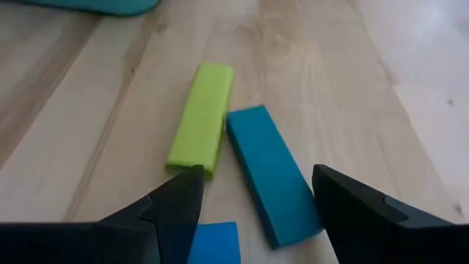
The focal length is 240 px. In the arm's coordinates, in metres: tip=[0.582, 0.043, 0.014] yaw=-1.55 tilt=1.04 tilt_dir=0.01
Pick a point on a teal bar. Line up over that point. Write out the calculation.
Teal bar: at (271, 176)
Where the gripper would land: (258, 177)
Error right in the image ~ 0.006 m
Error up in the image ~ 0.000 m
Image right, in the arm's axes = (cos(yaw), sin(yaw)) = (cos(-1.55), sin(-1.55)) = (0.021, -1.000)
Image up, in the arm's axes = (-sin(yaw), cos(yaw)) = (1.000, 0.021)
Move = error right * image right + error up * image up = 0.006 * (0.021, -1.000) + 0.000 * (1.000, 0.021) = (0.000, -0.006) m
Target = tip + move = (0.582, 0.043) + (0.000, -0.006) = (0.582, 0.037) m
Distance to move = sqrt(0.000**2 + (-0.006)**2) = 0.006 m
Lined up to begin with (within 0.02 m)? 0.006 < 0.02, so yes
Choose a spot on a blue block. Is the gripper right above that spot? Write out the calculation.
Blue block: at (216, 242)
Where the gripper would land: (258, 177)
Error right in the image ~ -0.019 m
Error up in the image ~ -0.030 m
Image right, in the arm's axes = (cos(yaw), sin(yaw)) = (cos(-1.55), sin(-1.55)) = (0.021, -1.000)
Image up, in the arm's axes = (-sin(yaw), cos(yaw)) = (1.000, 0.021)
Move = error right * image right + error up * image up = -0.019 * (0.021, -1.000) + (-0.030) * (1.000, 0.021) = (-0.030, 0.018) m
Target = tip + move = (0.582, 0.043) + (-0.030, 0.018) = (0.552, 0.061) m
Distance to move = sqrt((-0.030)**2 + 0.018**2) = 0.035 m
Lined up (within 0.02 m)? 0.035 >= 0.02, so no
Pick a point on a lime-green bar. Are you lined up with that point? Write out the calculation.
Lime-green bar: at (201, 121)
Where the gripper would land: (258, 177)
Error right in the image ~ -0.029 m
Error up in the image ~ 0.032 m
Image right, in the arm's axes = (cos(yaw), sin(yaw)) = (cos(-1.55), sin(-1.55)) = (0.021, -1.000)
Image up, in the arm's axes = (-sin(yaw), cos(yaw)) = (1.000, 0.021)
Move = error right * image right + error up * image up = -0.029 * (0.021, -1.000) + 0.032 * (1.000, 0.021) = (0.031, 0.030) m
Target = tip + move = (0.582, 0.043) + (0.031, 0.030) = (0.613, 0.073) m
Distance to move = sqrt(0.031**2 + 0.030**2) = 0.043 m
Lined up (within 0.02 m)? 0.043 >= 0.02, so no
